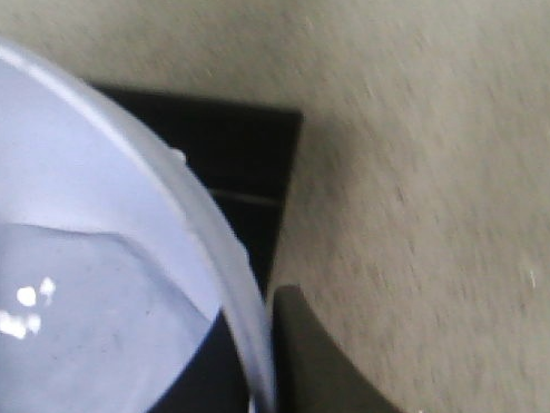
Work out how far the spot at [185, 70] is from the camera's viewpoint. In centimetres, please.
42.3 centimetres
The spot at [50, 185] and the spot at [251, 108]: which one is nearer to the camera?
The spot at [50, 185]
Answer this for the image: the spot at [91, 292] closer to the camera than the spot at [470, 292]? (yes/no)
Yes
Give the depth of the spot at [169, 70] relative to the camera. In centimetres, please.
42.6 centimetres
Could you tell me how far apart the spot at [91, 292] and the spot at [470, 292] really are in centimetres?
25.4 centimetres
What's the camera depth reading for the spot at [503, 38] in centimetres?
37.7 centimetres
